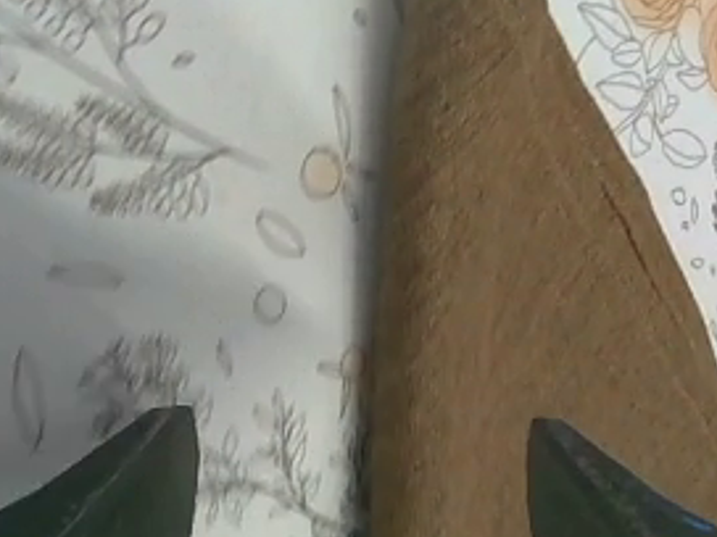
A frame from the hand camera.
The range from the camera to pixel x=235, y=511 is 7 inches.
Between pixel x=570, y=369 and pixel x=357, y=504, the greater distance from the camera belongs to pixel x=570, y=369.
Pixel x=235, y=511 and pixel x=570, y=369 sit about 3 inches from each other.
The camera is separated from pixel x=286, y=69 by 6 inches.
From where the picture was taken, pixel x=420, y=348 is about 7 inches away.
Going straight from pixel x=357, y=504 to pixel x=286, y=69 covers 3 inches.
